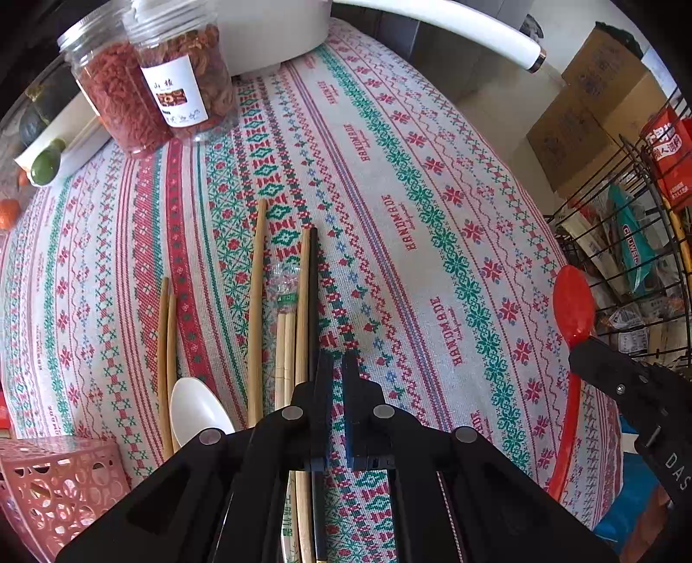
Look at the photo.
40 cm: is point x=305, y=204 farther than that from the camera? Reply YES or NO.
NO
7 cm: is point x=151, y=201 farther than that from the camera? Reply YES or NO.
YES
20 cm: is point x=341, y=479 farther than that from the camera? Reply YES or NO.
NO
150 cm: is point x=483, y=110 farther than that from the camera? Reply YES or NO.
NO
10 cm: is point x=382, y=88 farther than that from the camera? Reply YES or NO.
YES
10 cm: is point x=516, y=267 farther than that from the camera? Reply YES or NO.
YES
